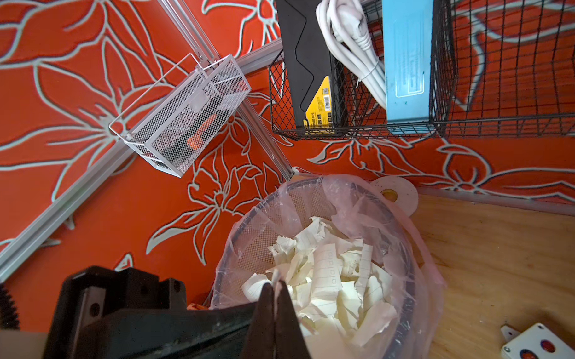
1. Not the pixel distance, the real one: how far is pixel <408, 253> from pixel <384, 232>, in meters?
0.032 m
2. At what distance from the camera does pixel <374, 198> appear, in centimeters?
24.2 cm
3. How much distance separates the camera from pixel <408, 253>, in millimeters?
194 mm
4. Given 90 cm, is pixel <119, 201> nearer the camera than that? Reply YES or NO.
YES
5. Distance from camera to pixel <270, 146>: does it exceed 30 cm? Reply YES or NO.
YES
